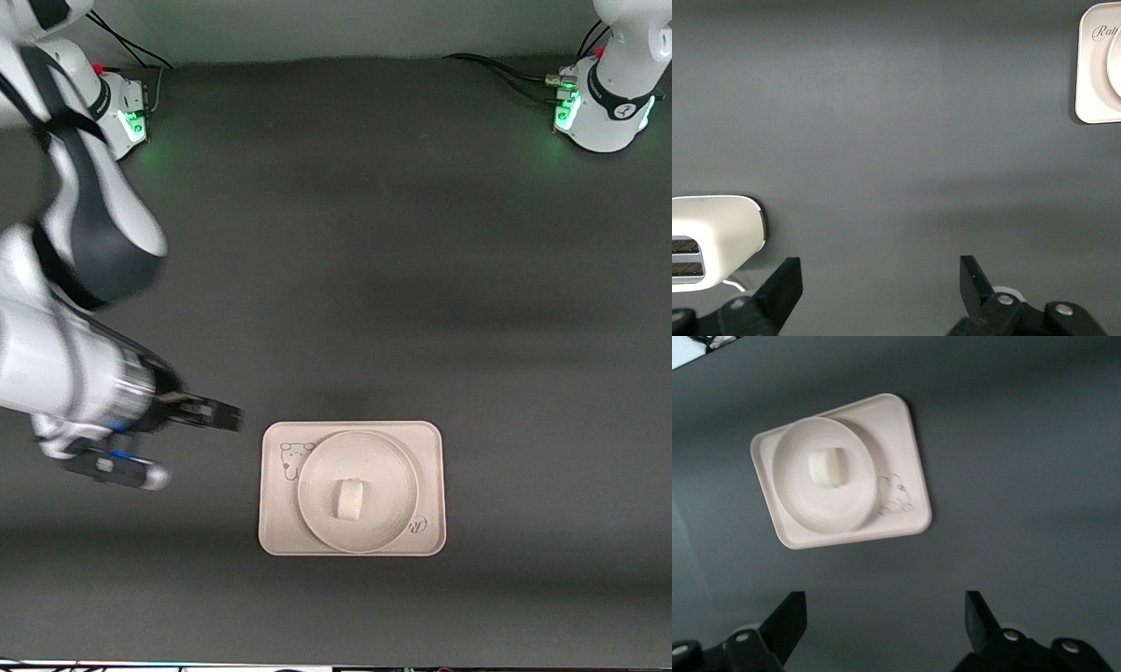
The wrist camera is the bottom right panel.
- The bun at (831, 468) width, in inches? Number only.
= 1.9
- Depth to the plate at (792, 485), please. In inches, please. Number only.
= 18.9
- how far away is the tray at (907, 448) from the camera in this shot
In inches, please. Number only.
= 16.2
